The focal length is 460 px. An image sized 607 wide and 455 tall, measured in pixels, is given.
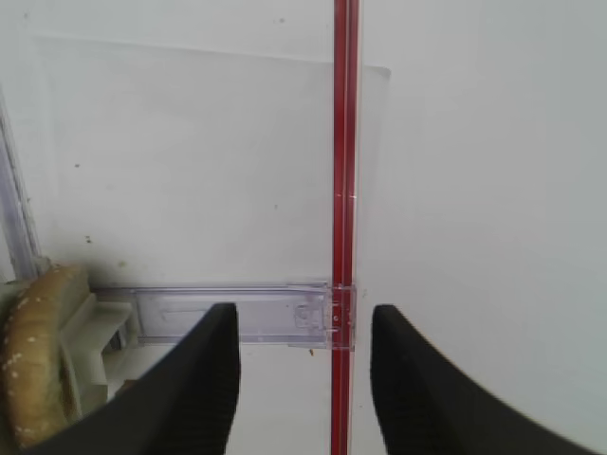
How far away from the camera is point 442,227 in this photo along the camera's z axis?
0.23 metres

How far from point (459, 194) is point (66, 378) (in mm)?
193

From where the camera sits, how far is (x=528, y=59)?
0.20m

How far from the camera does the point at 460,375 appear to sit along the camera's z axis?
0.08 metres

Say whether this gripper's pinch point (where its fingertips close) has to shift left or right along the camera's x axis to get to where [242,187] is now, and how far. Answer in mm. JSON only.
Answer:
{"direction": "left", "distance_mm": 31}

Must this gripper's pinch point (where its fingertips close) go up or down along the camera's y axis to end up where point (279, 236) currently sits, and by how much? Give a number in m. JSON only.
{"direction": "up", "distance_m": 0.021}

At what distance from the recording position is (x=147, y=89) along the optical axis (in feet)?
0.69

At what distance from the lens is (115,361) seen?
226 millimetres

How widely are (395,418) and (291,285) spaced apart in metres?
0.16

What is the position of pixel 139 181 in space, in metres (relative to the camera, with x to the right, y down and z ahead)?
(-0.081, -0.015, 0.226)

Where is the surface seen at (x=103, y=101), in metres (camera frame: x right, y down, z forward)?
(-0.092, -0.051, 0.213)

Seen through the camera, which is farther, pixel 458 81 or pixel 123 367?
pixel 123 367

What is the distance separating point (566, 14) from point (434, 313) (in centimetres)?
15.4

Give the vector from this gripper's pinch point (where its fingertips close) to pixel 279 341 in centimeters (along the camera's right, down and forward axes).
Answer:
(-1.5, 3.9, 14.0)

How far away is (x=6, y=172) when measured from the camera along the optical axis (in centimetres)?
22.7

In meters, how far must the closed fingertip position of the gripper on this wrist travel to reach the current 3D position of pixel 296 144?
0.12

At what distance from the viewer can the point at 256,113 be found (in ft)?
0.70

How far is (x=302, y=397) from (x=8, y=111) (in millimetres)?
214

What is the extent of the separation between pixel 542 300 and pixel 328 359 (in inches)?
4.71

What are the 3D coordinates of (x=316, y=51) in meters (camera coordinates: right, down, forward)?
(0.004, -0.071, 0.204)

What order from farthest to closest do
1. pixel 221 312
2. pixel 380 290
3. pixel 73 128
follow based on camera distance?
pixel 380 290, pixel 73 128, pixel 221 312

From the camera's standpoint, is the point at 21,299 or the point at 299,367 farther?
the point at 299,367

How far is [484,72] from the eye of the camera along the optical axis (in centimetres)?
20.6

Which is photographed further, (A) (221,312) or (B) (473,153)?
(B) (473,153)

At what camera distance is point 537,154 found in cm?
21.9

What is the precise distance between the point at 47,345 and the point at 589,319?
0.859 ft

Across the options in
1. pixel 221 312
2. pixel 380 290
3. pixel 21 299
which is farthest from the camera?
pixel 380 290
